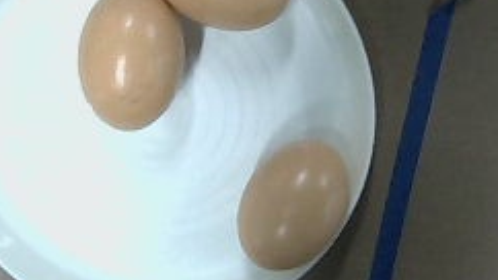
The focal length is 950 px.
If you stood in front of the camera facing into its lens, which hand would be on the side of the white plate at pixel (114, 223): right or left? Format: JSON
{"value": "right"}

If the arm's fingers were set just wide enough for the tan egg at pixel (295, 194), would they be too wide for the white plate at pixel (114, 223)? Format: JSON
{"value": "no"}

Which would take more wrapping paper to cover completely, the white plate at pixel (114, 223) or the tan egg at pixel (295, 194)? Format: JSON
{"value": "the white plate"}

